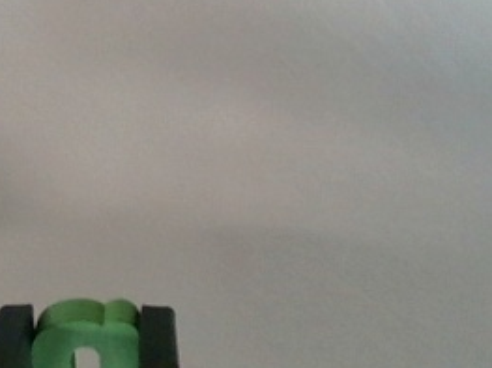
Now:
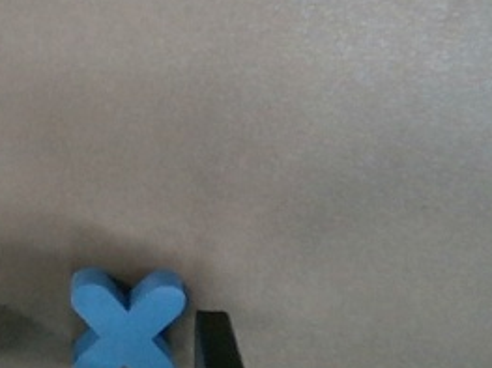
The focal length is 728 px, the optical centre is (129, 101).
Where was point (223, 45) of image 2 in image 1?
out of view
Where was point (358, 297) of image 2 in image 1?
out of view
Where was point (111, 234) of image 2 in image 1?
out of view
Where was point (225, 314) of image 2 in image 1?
on the gripper
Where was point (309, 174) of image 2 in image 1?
out of view
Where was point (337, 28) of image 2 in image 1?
out of view
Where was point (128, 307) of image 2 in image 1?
out of view
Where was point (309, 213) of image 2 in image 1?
out of view
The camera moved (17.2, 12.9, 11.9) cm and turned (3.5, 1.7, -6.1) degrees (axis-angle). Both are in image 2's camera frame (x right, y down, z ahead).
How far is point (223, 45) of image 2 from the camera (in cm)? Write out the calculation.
Match in image 1: out of view, so can't triangulate
Depth by eye ≈ 14.8 cm
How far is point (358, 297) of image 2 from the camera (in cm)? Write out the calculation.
Match in image 1: out of view, so can't triangulate
Depth by eye ≈ 16.0 cm
